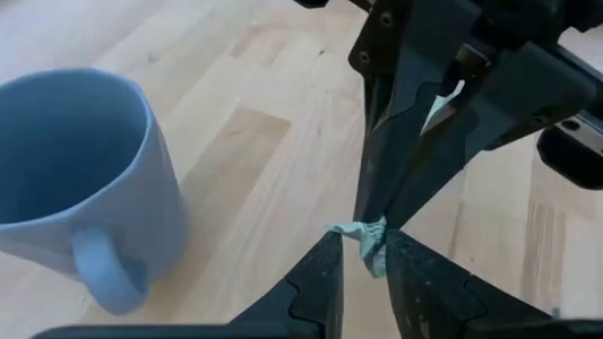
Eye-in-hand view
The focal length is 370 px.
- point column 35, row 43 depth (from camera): 0.356 metres
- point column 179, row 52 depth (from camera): 0.352 metres
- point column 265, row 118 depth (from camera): 0.302 metres
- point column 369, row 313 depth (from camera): 0.210 metres
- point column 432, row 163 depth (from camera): 0.115 metres
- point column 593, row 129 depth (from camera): 0.129 metres
